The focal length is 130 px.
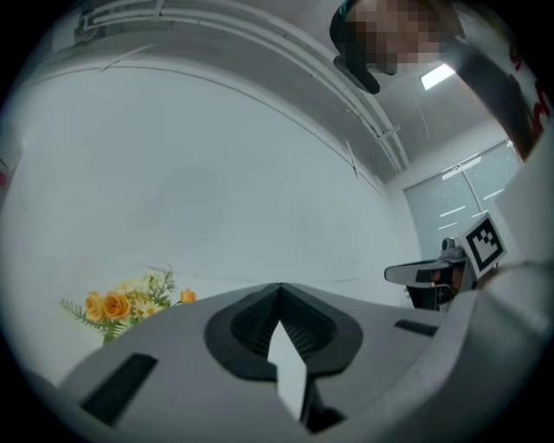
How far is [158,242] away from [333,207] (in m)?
0.756

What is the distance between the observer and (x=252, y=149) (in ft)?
1.629

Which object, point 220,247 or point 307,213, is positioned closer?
point 220,247

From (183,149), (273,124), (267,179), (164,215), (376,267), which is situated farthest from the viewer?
(376,267)

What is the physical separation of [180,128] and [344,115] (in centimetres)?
189.4

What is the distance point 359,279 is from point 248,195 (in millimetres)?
750

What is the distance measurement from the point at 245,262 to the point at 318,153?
803mm

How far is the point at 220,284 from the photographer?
312mm

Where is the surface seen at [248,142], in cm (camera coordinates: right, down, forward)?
(-11.7, -33.1, 49.6)

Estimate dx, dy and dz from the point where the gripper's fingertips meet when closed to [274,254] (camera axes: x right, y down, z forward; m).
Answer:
(-0.012, 0.060, 0.314)

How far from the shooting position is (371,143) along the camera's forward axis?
156.0 cm

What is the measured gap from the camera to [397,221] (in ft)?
5.068

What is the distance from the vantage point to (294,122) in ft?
2.501

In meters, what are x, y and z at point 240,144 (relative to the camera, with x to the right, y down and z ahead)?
(-0.143, -0.304, 0.470)

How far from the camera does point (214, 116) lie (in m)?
0.438

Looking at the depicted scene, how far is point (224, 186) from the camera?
0.394 metres

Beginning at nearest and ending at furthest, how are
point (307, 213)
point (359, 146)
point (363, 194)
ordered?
point (307, 213) → point (363, 194) → point (359, 146)

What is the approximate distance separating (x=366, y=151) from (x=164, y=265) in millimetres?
2553

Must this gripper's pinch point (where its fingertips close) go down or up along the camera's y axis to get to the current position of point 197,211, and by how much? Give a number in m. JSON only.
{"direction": "up", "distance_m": 0.079}

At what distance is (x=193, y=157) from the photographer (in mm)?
358

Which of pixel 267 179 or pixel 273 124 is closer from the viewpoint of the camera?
pixel 267 179

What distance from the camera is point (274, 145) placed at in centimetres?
57.7

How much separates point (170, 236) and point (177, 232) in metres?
0.021

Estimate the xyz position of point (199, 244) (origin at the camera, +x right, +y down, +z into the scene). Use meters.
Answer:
(-0.201, 0.062, 0.314)

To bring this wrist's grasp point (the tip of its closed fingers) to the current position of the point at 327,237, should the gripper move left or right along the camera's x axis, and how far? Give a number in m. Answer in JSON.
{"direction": "right", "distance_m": 0.236}

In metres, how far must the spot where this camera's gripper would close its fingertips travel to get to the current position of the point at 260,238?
0.308

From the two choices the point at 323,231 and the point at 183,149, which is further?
the point at 323,231
